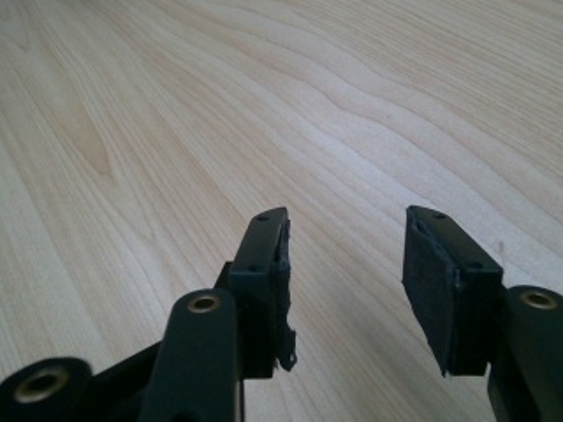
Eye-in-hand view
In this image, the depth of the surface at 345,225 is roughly 15.7 centimeters.
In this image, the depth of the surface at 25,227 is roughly 19.7 centimeters.
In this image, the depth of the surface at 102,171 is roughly 20.2 centimeters.
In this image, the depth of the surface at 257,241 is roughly 8.5 centimeters.
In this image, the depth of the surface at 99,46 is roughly 25.2 centimeters.
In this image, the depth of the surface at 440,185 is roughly 15.4 centimeters.
